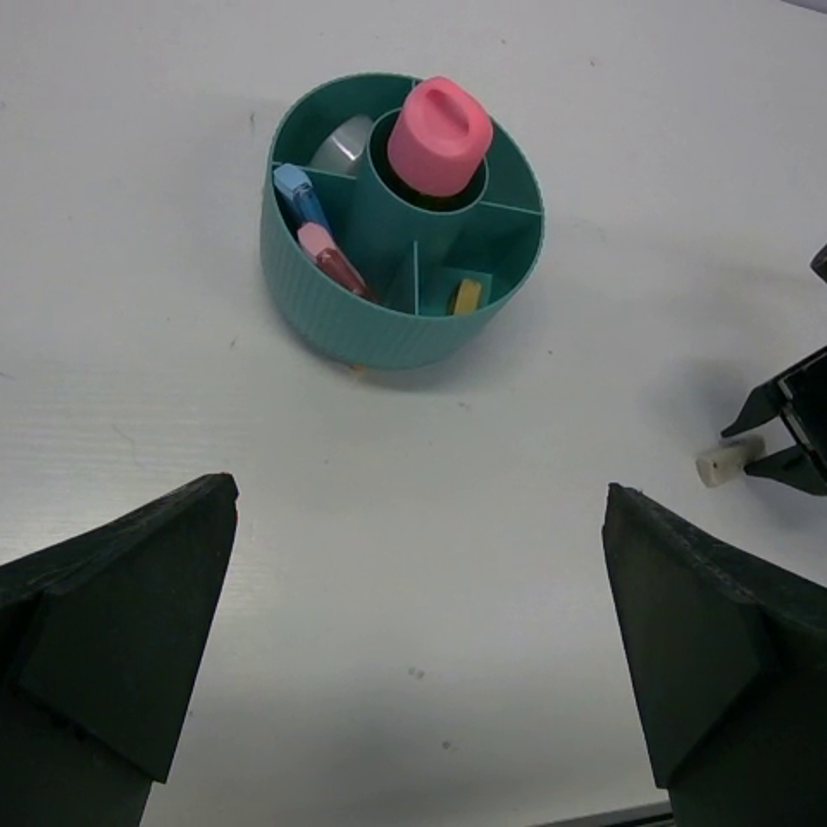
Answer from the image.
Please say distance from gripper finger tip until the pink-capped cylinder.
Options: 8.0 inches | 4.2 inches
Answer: 8.0 inches
